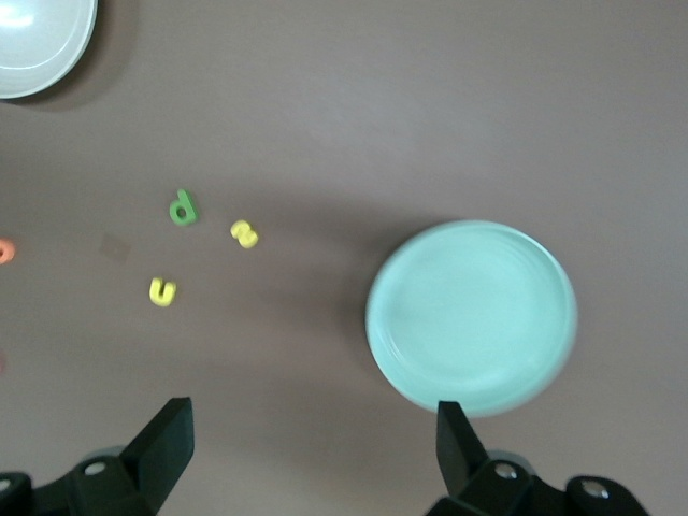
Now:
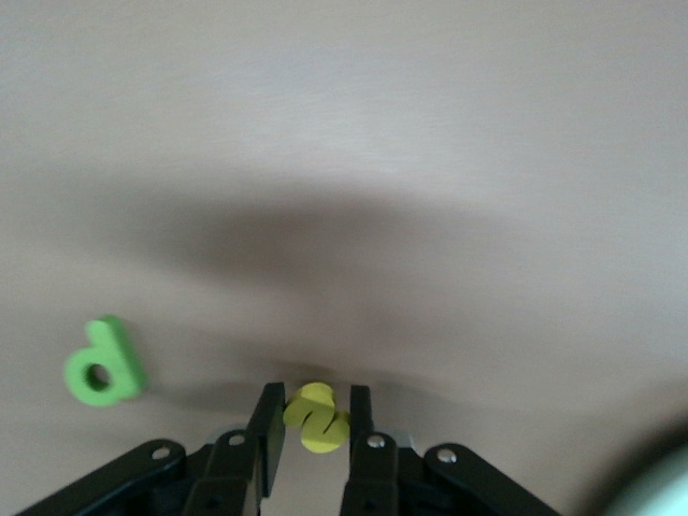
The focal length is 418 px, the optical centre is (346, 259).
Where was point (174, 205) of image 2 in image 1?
[208, 145]
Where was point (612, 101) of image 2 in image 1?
[376, 98]
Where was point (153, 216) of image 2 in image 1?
[200, 149]
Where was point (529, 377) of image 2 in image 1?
[353, 215]
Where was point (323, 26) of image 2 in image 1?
[261, 74]
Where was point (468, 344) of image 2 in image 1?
[326, 201]
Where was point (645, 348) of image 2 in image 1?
[402, 203]
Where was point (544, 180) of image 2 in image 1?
[352, 131]
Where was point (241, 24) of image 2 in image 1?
[231, 74]
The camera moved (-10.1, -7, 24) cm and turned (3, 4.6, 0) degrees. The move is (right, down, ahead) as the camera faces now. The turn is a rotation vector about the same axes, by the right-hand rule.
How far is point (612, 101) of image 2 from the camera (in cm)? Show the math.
In image 1: (376, 98)
Lens distortion: small
With the camera's turn undone = (376, 98) rotated by (-3, -4.6, 0) degrees = (342, 123)
Disparity in x = 342 - 612 = -270 px
Pixels from centre = 342 - 346 = -4 px
Depth = (focal length * move right - pixels from centre * move ahead) / disparity = (418 * (-10.1) - (-4) * 24) / (-270) = (-4221.8 - (-96)) / (-270) = -4125.8 / (-270) = 15.3 cm
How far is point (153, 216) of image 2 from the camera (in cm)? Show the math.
In image 1: (200, 149)
Lens distortion: small
With the camera's turn undone = (200, 149) rotated by (-3, -4.6, 0) degrees = (163, 169)
Disparity in y = 169 - 216 = -47 px
Pixels from centre = 169 - 259 = -90 px
Depth = (focal length * move down - pixels from centre * move ahead) / disparity = (418 * (-7) - (-90) * 24) / (-47) = (-2926 - (-2160)) / (-47) = -766 / (-47) = 16.3 cm
